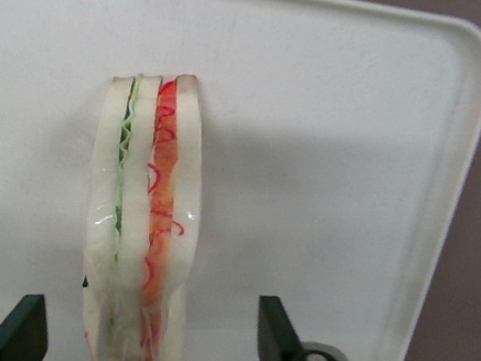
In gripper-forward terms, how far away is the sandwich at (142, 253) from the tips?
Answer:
Approx. 10 mm
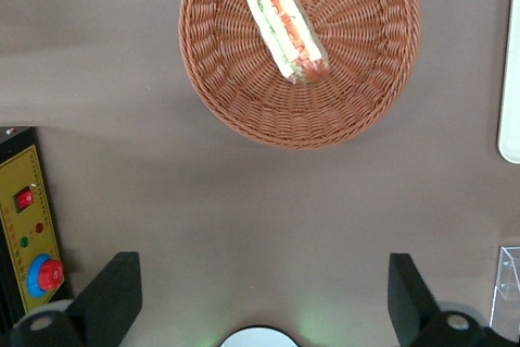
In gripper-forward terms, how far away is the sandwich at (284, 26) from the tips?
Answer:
Approx. 325 mm
